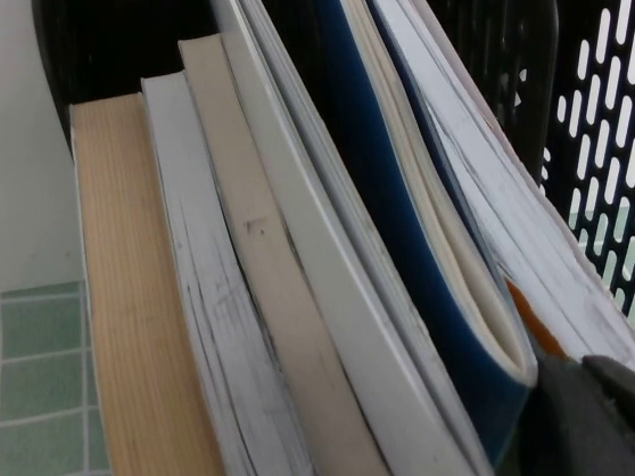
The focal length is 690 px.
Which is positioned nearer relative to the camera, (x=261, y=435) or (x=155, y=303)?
(x=261, y=435)

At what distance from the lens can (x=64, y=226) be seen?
424 mm

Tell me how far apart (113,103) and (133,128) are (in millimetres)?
15

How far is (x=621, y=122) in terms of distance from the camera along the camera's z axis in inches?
13.31

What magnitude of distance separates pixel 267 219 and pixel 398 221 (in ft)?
0.202

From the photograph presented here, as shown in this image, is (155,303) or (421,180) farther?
(155,303)

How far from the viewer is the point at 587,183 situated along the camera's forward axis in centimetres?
37.3

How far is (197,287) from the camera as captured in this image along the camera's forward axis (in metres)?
0.183

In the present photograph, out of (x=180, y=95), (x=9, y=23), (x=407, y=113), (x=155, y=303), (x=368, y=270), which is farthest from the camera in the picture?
(x=9, y=23)

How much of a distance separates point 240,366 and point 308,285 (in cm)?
2.9

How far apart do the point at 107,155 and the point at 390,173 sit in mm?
109

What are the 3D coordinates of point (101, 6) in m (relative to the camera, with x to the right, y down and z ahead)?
(-0.082, -0.088, 0.263)

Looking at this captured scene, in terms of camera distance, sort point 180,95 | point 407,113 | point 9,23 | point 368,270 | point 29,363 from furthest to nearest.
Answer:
point 29,363 > point 9,23 > point 180,95 > point 407,113 > point 368,270

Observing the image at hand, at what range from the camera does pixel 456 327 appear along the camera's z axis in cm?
12.5

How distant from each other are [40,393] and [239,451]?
0.310 m

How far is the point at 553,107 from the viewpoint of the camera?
0.383 m

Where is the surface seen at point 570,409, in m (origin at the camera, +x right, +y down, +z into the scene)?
(0.034, 0.023, 0.095)

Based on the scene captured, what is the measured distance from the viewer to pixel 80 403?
0.420 metres

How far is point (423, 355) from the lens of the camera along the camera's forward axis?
0.399 feet

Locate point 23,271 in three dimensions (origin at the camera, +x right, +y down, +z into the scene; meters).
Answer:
(-0.190, 0.022, 0.448)

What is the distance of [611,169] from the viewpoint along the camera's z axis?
353mm

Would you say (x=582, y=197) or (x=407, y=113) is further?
(x=582, y=197)
